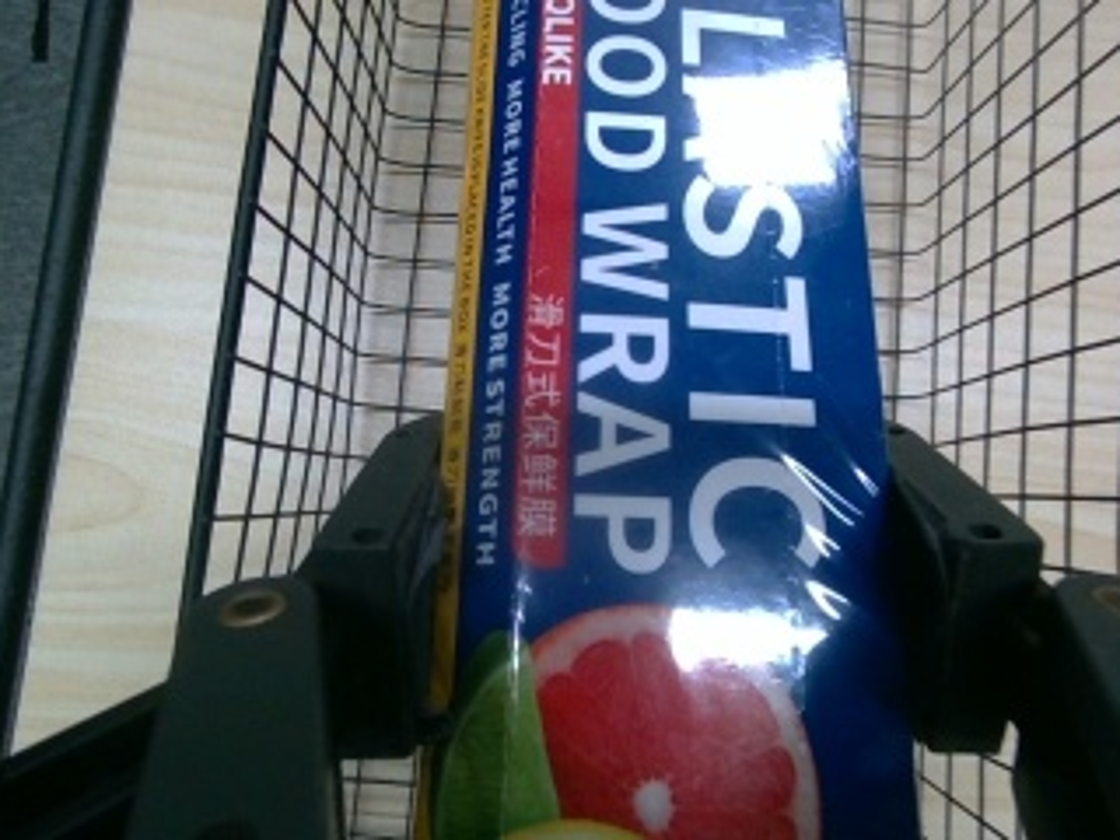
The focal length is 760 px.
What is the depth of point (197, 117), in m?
0.200
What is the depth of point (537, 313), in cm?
8.5
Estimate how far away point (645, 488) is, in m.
0.079
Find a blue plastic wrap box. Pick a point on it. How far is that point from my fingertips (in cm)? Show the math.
Where the fingertips would meet: at (639, 463), depth ≈ 11.2 cm
Blue plastic wrap box: at (670, 390), depth ≈ 8.2 cm
Ahead = object depth - fingertip depth = 8.2 - 11.2 = -3.0 cm
Right of the fingertips ≈ 0.0 cm
Down from the fingertips ≈ -1.0 cm
Total distance = sqrt(ahead^2 + right^2 + down^2) = sqrt((-3.0)^2 + 0.0^2 + (-1.0)^2) = 3.2 cm
